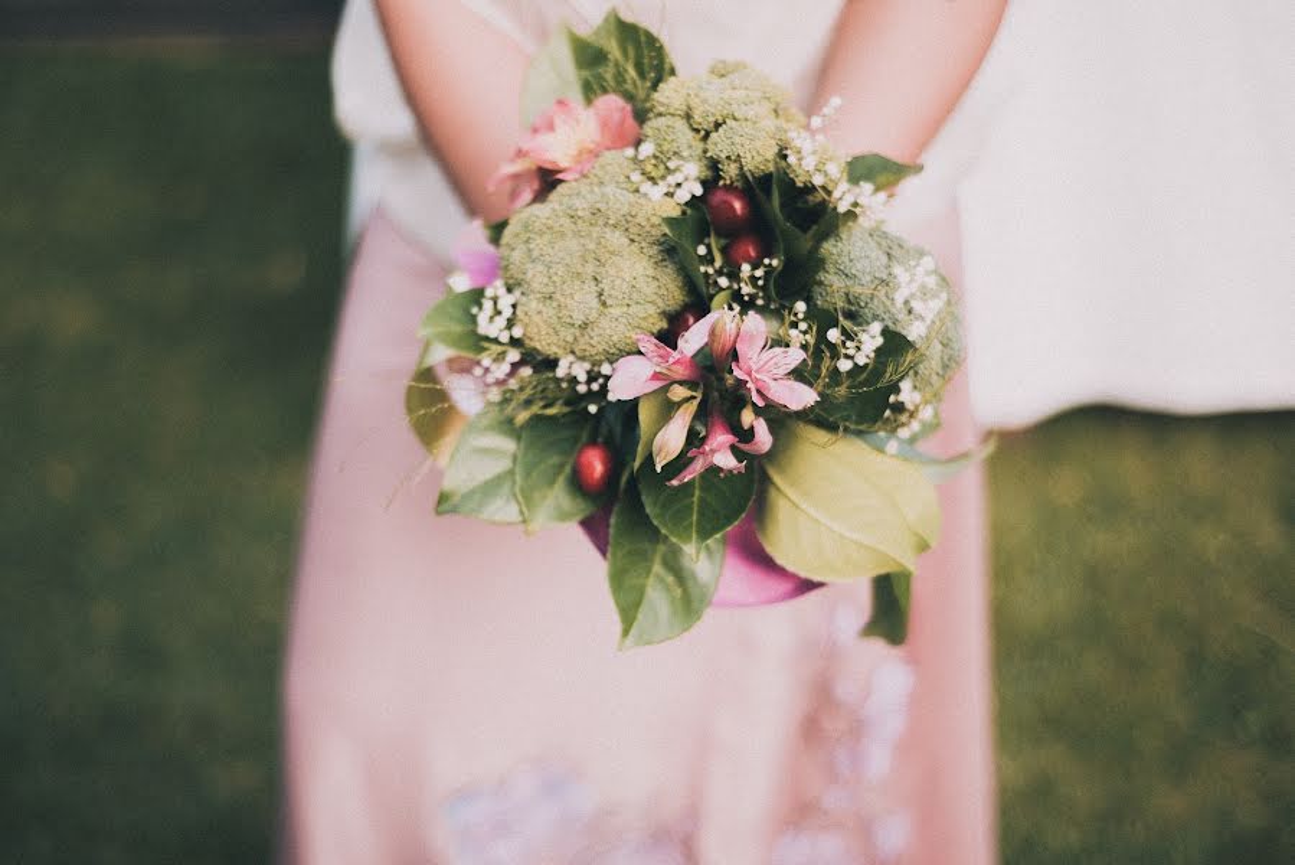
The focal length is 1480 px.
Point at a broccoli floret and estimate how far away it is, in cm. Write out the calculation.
Position in the image: (591, 270)
Opposite edges: (532, 348), (646, 199)
Size in pixels = √((646 - 532)² + (348 - 199)²) = 188 px
Physical size ≈ 7.6 cm
Depth = focal length × physical size / size in pixels = 1480 × 7.6 / 188 = 59.8 cm
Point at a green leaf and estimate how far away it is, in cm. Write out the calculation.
Position in the image: (843, 506)
Opposite edges: (765, 472), (934, 538)
Size in pixels = √((934 - 765)² + (538 - 472)²) = 181 px
Physical size ≈ 7.7 cm
Depth = focal length × physical size / size in pixels = 1480 × 7.7 / 181 = 63.0 cm
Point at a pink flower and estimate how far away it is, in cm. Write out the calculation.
Position in the image: (566, 144)
Opposite edges: (489, 188), (628, 105)
Size in pixels = √((628 - 489)² + (188 - 105)²) = 162 px
Physical size ≈ 7.0 cm
Depth = focal length × physical size / size in pixels = 1480 × 7.0 / 162 = 64.0 cm
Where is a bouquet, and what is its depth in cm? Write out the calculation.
Position in the image: (692, 342)
Opposite edges: (545, 48), (865, 632)
Size in pixels = √((865 - 545)² + (632 - 48)²) = 666 px
Physical size ≈ 27.9 cm
Depth = focal length × physical size / size in pixels = 1480 × 27.9 / 666 = 62.0 cm
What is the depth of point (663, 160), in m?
0.616
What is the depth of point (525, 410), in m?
0.647
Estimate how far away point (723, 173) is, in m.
0.608
